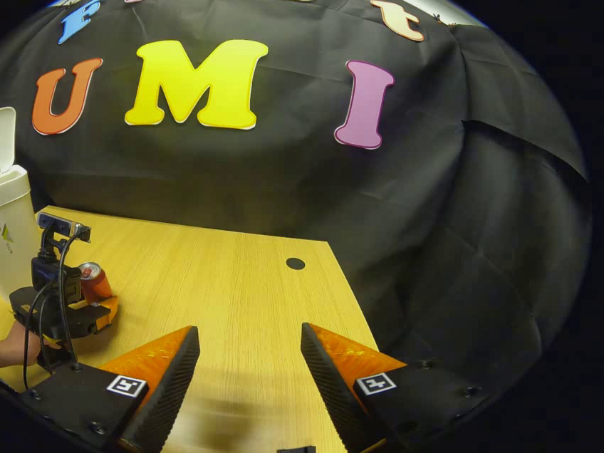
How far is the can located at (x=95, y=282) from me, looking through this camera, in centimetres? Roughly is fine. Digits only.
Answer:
27
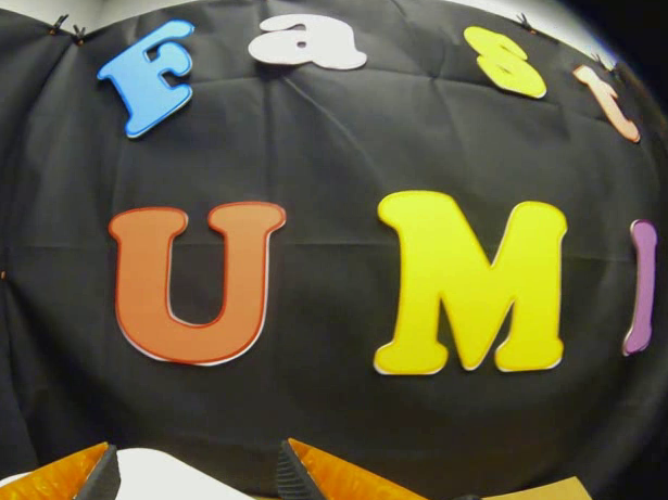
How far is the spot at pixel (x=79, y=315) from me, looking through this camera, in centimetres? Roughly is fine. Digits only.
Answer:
48
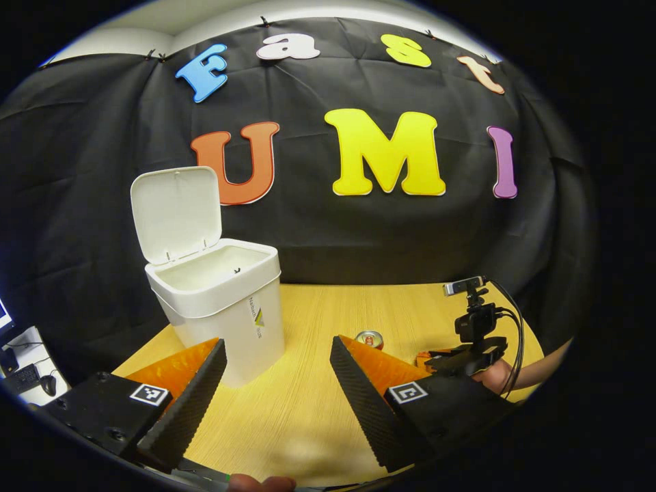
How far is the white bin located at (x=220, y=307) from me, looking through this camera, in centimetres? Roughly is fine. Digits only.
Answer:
26
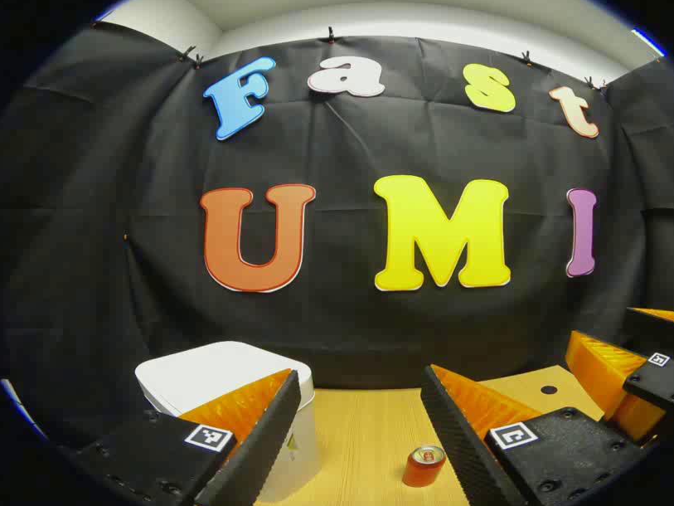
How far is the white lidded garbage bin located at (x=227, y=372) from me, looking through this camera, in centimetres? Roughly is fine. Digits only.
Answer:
30
